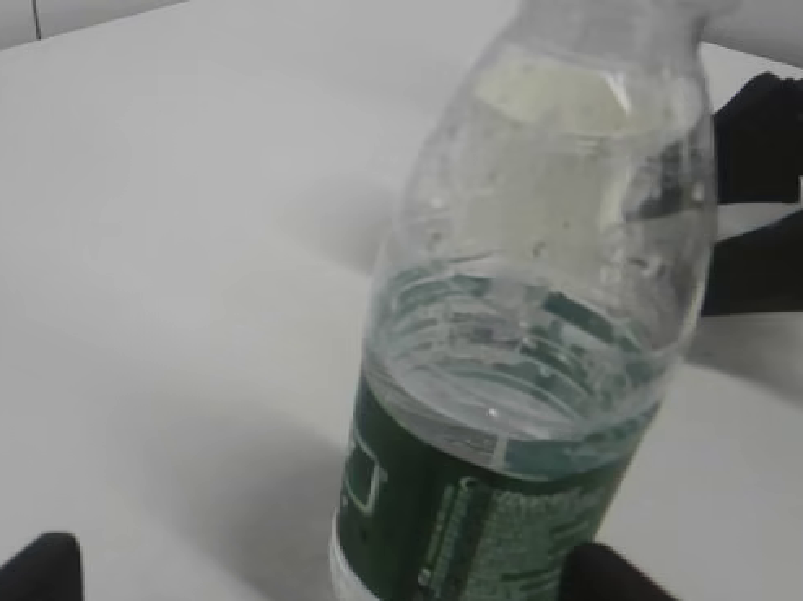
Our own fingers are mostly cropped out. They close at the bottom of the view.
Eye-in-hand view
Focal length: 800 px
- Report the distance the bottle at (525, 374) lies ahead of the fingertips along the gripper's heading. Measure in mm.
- It's 17mm.
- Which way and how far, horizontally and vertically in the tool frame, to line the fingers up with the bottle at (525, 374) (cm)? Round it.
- It's 3cm to the right and 3cm up.
